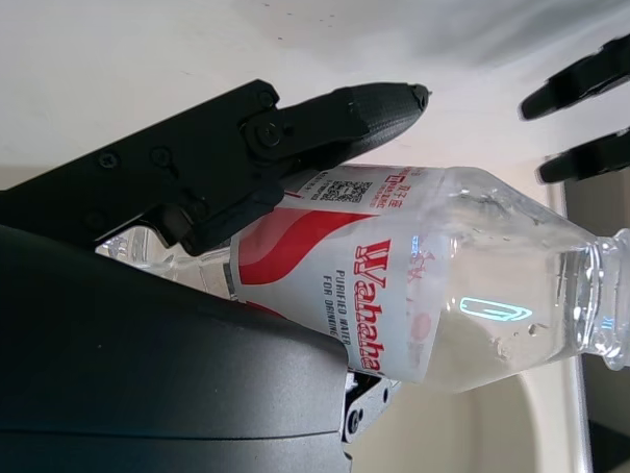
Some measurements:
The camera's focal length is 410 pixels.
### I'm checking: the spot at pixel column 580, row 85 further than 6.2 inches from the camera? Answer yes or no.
yes

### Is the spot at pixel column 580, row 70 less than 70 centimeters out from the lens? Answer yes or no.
yes

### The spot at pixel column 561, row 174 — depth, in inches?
11.9 inches from the camera.

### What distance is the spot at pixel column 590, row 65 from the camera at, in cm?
About 27.5 centimeters.

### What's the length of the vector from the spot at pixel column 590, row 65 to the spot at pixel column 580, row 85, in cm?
About 1.4 centimeters, straight-line.

